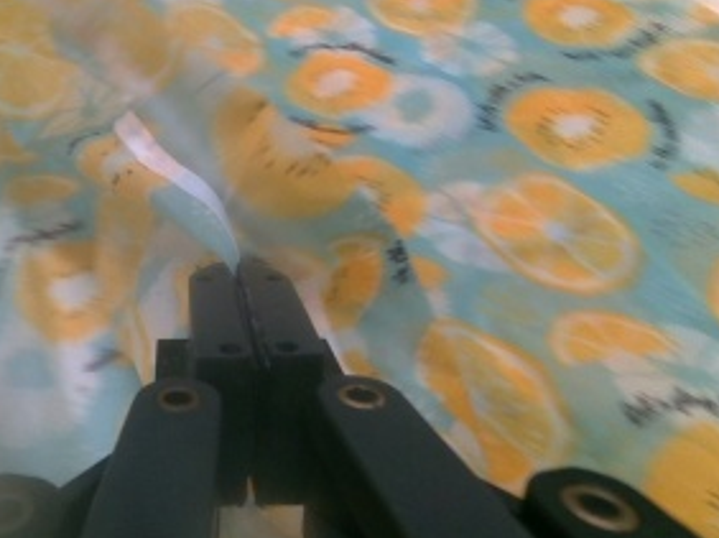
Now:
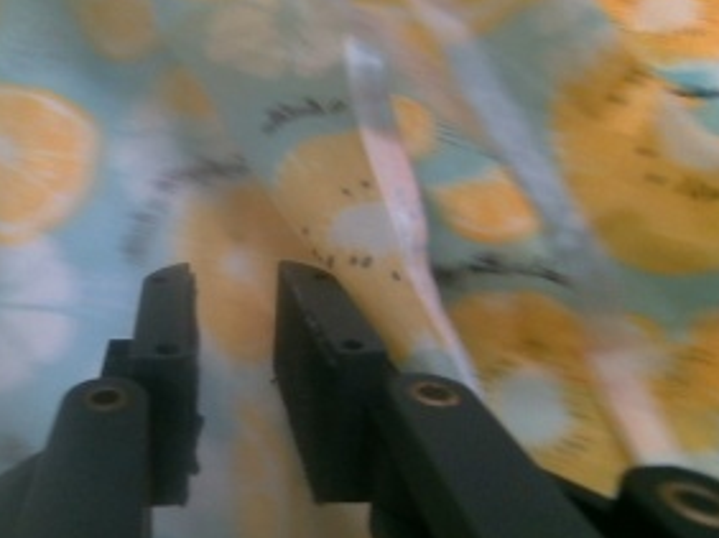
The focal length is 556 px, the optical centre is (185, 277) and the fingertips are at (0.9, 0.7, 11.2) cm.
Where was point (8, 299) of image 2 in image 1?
out of view
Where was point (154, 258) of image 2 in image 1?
[5, 294]
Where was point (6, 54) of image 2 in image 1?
out of view
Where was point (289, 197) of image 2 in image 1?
[105, 243]
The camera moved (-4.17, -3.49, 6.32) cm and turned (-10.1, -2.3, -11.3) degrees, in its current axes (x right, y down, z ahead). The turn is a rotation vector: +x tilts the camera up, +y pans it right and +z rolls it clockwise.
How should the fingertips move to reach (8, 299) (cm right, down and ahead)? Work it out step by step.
Same point in image 1: out of view, so can't triangulate
Depth ~ 12.5 cm
Right of the camera = (x - centre x) * depth / focal length = (8 - 185) * 12.5 / 556 = -4.0 cm
Down from the camera = (y - centre y) * depth / focal length = (299 - 277) * 12.5 / 556 = 0.5 cm
Offset = (right, down, depth) - fingertips = (-4.0, 0.5, 12.5) - (0.9, 0.7, 11.2) = (-4.9, -0.2, 1.3) cm
Between the fingers? maybe
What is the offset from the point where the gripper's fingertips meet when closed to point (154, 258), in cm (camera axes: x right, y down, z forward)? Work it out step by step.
Same point in image 1: (5, 294)
Lens distortion: small
Corrected for the turn = (5, 294) rotated by (10.1, 2.3, 11.3) degrees = (37, 163)
Disparity in x = 37 - 154 = -117 px
Pixels from centre = 37 - 185 = -148 px
Depth = (focal length * move right - pixels from centre * move ahead) / disparity = (556 * (-4.17) - (-148) * 6.32) / (-117) = (-2318.52 - (-935.36)) / (-117) = -1383.16 / (-117) = 11.8 cm
Right of the camera = (x - centre x) * depth / focal length = (154 - 185) * 11.8 / 556 = -0.7 cm
Down from the camera = (y - centre y) * depth / focal length = (258 - 277) * 11.8 / 556 = -0.4 cm
Offset = (right, down, depth) - fingertips = (-0.7, -0.4, 11.8) - (0.9, 0.7, 11.2) = (-1.6, -1.1, 0.6) cm
Between the fingers? maybe
